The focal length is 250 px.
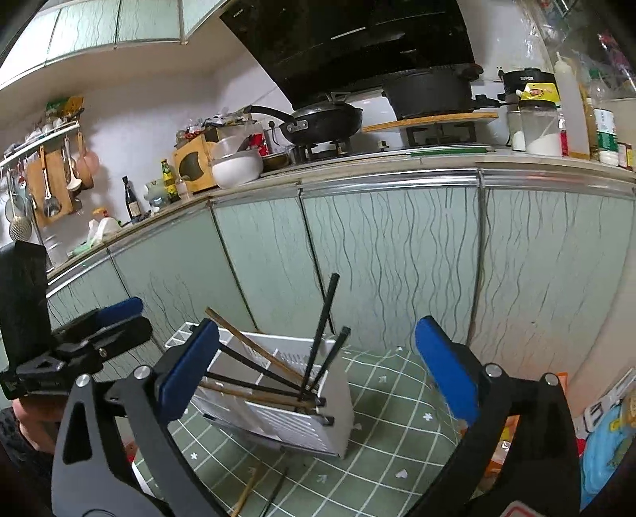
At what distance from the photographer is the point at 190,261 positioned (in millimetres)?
847

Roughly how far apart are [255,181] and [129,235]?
18.56 inches

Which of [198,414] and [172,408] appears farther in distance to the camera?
[198,414]

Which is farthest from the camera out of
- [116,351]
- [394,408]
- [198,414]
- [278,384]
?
[198,414]

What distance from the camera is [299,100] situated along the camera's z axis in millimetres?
1027

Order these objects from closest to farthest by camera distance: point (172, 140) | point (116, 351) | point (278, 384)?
point (116, 351) < point (278, 384) < point (172, 140)

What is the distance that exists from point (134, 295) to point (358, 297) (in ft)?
2.438

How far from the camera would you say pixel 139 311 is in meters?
0.201

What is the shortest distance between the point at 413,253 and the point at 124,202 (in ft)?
4.510

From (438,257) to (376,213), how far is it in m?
0.176

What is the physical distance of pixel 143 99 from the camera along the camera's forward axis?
953 mm

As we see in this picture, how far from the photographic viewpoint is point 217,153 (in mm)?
787

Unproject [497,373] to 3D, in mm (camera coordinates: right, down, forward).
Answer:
(64, 41, 63)

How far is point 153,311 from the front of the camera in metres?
0.719

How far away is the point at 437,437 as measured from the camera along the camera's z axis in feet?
0.823

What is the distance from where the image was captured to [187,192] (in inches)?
45.37

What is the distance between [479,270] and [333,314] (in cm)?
47.5

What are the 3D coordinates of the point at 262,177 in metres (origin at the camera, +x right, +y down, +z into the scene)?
(-0.187, -0.274, 0.783)

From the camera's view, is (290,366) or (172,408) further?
(290,366)

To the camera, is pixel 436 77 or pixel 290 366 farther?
pixel 436 77

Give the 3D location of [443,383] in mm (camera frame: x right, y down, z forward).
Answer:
(50, 51, 80)

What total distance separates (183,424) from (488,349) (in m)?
0.728

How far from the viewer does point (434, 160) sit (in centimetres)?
42.2
